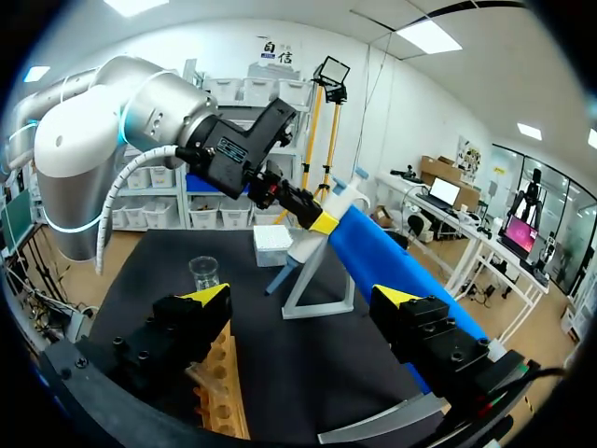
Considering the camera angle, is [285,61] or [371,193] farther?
[371,193]

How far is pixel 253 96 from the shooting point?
1468 millimetres

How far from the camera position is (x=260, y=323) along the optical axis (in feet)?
1.195

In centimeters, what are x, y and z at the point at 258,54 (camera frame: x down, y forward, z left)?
(-186.8, 162.6, 50.0)

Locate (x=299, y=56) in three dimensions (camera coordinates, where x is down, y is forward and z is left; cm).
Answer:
(-190.6, 174.0, 3.3)

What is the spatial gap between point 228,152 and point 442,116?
12.678 ft

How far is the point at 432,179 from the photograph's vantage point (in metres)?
2.603

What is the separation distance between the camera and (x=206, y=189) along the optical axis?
1641 millimetres

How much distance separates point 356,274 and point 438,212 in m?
1.652

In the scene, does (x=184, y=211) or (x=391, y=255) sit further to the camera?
(x=184, y=211)

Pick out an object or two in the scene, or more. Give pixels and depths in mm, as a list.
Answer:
- stand [317, 280]: 513 mm

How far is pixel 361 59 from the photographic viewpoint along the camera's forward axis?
1.875 meters

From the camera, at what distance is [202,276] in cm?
36.1

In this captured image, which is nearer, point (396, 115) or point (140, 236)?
point (140, 236)

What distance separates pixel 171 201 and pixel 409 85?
360.3cm

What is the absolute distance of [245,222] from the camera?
1888mm

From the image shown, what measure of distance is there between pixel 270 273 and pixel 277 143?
144.8 centimetres

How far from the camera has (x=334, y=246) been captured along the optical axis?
289mm
